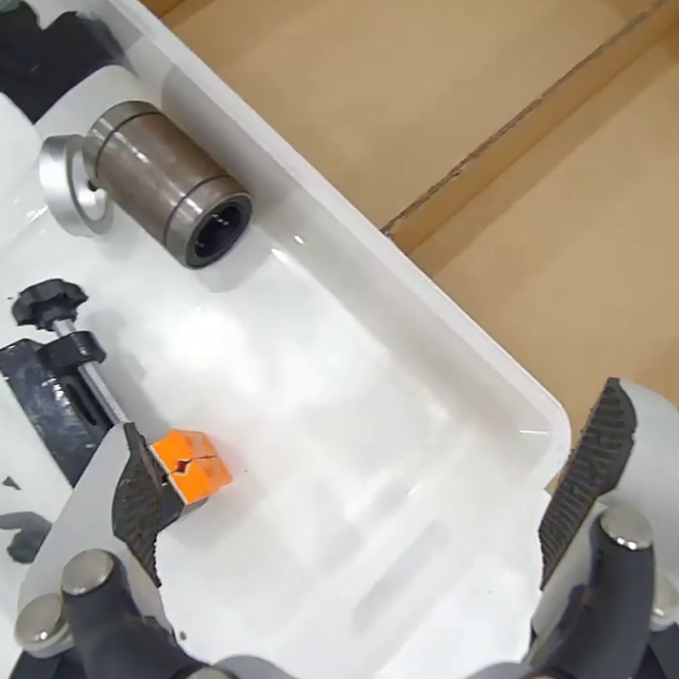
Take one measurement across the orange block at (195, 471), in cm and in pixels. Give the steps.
Physical size ≈ 3.5 cm
Opposite edges: (172, 430), (210, 496)
Apparent size = √((210 − 172)² + (496 − 430)²) = 76 px
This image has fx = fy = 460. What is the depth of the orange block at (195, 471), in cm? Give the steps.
Distance = focal length × physical size / apparent size = 460 × 3.5 / 76 = 21.2 cm
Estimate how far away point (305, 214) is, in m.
0.20
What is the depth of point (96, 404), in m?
0.22
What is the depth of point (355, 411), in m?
0.27
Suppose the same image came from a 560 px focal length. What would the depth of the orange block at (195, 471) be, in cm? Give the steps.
Distance = focal length × physical size / apparent size = 560 × 3.5 / 76 = 25.8 cm
